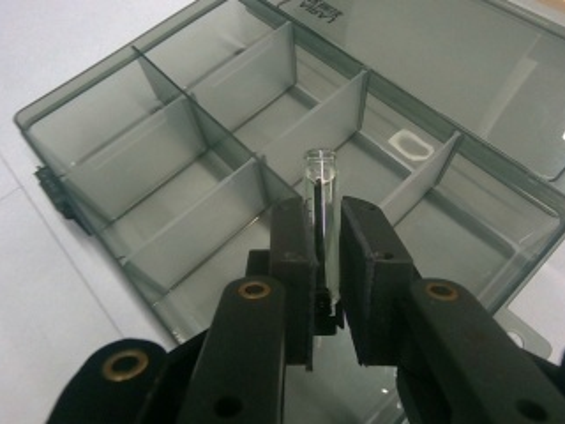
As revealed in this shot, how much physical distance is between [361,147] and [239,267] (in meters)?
0.086

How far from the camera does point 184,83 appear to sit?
0.754ft

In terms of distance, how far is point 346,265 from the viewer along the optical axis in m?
0.089

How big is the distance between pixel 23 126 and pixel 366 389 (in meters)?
0.183

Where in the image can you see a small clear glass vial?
(322, 189)

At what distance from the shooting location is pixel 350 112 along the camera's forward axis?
0.594 ft

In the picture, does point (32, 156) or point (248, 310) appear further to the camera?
point (32, 156)

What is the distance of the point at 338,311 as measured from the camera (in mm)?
89

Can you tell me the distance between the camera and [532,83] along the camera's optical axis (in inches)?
8.10

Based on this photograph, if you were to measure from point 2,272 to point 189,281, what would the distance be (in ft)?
0.307

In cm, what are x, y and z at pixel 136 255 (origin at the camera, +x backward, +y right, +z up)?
(-13.8, -5.2, -1.6)

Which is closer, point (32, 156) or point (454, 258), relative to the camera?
point (454, 258)

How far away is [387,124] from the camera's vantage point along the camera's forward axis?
7.92 inches

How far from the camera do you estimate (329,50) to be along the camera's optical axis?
177 millimetres

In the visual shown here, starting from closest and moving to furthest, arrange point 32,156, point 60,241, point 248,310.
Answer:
point 248,310 → point 60,241 → point 32,156

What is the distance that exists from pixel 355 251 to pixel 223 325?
0.035 m

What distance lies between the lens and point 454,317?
0.207 feet

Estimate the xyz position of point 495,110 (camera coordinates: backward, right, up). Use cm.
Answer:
(-20.0, 11.3, 5.4)
